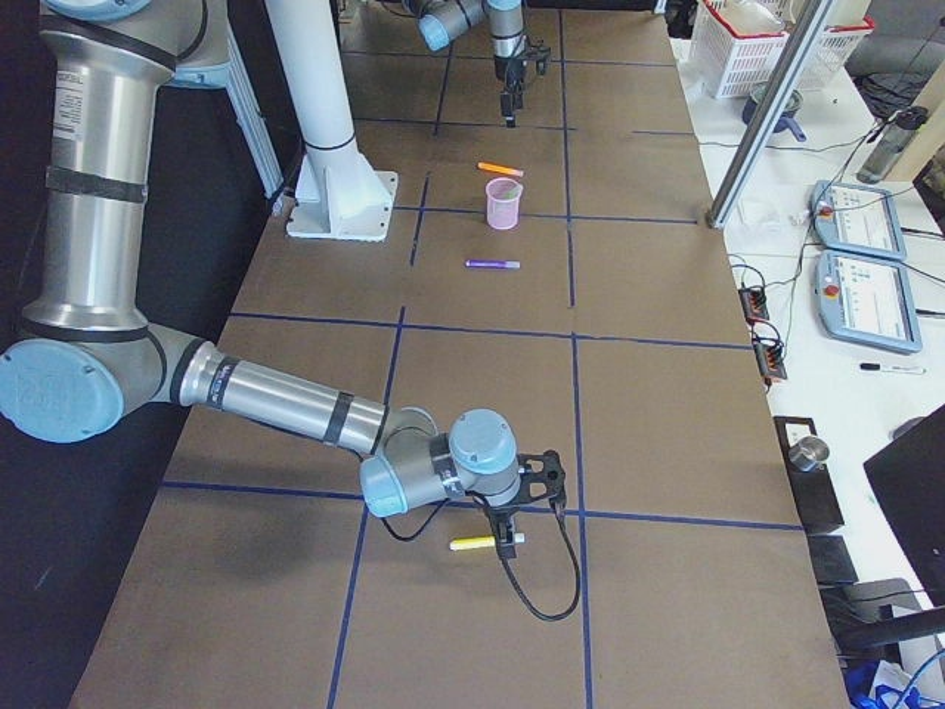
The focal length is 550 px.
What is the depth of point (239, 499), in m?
1.023
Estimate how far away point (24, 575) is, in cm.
83.9
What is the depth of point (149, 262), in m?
1.096
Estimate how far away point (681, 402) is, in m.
1.145
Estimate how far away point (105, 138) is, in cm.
54.5
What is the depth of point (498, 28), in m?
1.233
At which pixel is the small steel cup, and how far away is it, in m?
(808, 452), 1.080 m
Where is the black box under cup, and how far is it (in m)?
(814, 492), 1.067 m
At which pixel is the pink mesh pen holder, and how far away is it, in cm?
(502, 201), 139.6 cm
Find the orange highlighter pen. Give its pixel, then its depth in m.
(513, 172), 1.571 m
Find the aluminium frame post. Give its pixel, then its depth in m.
(805, 24), 1.028 m
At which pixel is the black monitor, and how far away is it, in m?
(907, 476), 0.910 m
